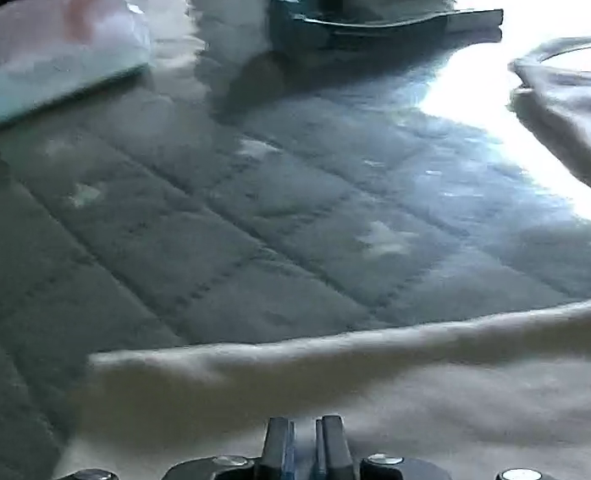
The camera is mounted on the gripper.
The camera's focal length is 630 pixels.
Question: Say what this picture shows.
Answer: A pale cloth lies on a dark quilted surface with light stars, with a few partly visible objects along the far side and your gripper at the bottom edge.

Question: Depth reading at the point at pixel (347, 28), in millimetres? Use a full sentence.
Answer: By my estimate, the point at pixel (347, 28) is 385 mm from the camera.

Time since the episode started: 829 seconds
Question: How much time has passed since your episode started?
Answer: 829 seconds have passed since the episode started.

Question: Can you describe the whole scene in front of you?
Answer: Your gripper is at the bottom edge, over a pale piece of fabric spread on a dark, quilted, star-patterned surface. Farther back are a pale object with a reddish patch at the left, a dark bluish object near the top middle, and a greyish item at the right. Bright light falls across the upper right, and the image is somewhat blurry.

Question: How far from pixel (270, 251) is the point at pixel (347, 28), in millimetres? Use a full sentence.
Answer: The straight-line distance between the point at pixel (347, 28) and pixel (270, 251) is 202 mm.

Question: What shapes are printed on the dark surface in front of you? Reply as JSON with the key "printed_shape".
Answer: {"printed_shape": "stars"}

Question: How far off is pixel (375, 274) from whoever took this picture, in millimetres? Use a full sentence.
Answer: The distance from the camera to pixel (375, 274) is 229 mm.

